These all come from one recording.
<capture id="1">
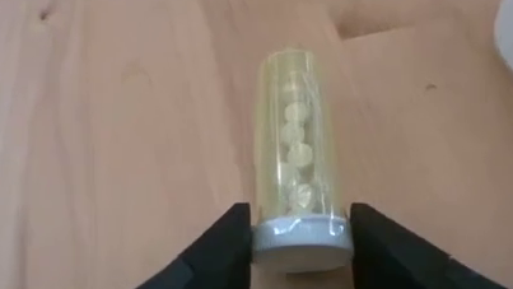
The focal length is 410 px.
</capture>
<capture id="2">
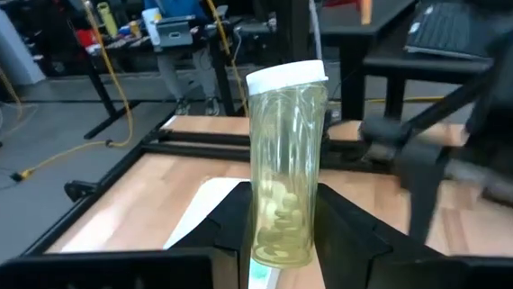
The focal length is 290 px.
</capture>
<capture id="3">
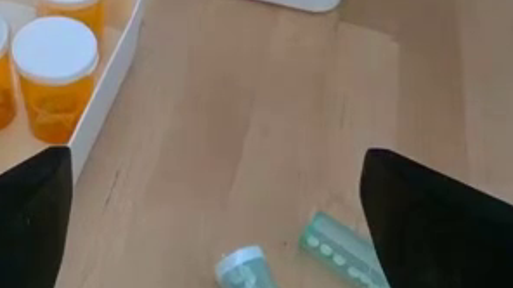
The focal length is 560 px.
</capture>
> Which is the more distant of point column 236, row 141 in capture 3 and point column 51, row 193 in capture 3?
Point column 236, row 141 in capture 3.
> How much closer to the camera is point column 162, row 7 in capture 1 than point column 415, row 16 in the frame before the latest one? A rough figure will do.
761 millimetres.
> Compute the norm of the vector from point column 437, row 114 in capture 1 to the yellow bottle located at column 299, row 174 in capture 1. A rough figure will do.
62 millimetres.
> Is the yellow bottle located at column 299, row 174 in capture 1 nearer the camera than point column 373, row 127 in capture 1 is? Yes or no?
Yes.
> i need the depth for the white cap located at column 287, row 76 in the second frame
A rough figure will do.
92 millimetres.
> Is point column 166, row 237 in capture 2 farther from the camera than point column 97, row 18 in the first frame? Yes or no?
Yes.
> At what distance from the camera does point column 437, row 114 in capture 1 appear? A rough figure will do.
134 millimetres.
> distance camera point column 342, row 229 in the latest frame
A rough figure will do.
338 millimetres.
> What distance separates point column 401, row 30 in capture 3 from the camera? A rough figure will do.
466 millimetres.
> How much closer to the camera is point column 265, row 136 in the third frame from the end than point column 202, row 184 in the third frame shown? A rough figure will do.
232 millimetres.
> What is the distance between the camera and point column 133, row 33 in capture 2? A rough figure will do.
2441 millimetres.
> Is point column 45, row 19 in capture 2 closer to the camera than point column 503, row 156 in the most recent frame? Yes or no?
No.
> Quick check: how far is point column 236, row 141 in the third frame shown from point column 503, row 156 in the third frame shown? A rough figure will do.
181 millimetres.
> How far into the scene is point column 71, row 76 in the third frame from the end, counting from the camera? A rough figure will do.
152 millimetres.
